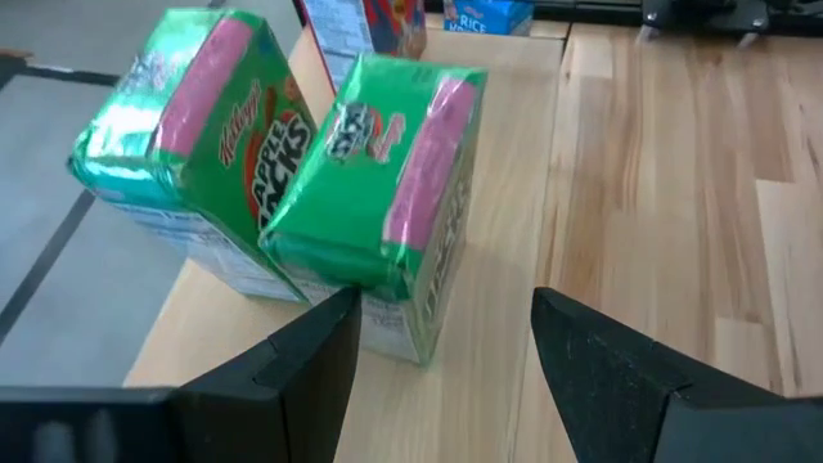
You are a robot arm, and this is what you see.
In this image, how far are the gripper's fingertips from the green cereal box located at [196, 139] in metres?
approx. 0.090 metres
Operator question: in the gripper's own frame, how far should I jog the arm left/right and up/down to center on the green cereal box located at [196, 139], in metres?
0.075 metres left and 0.040 metres up
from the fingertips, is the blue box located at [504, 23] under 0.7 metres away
yes
